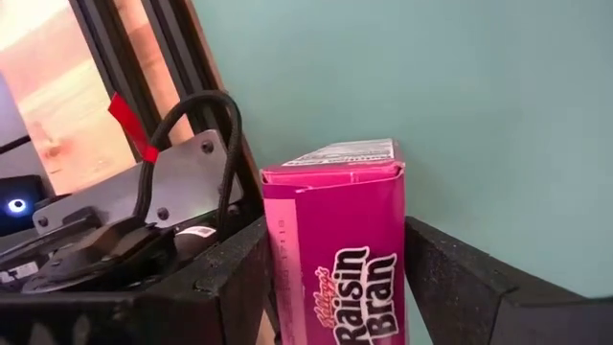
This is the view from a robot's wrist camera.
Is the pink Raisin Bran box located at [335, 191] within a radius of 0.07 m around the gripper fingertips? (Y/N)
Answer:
Y
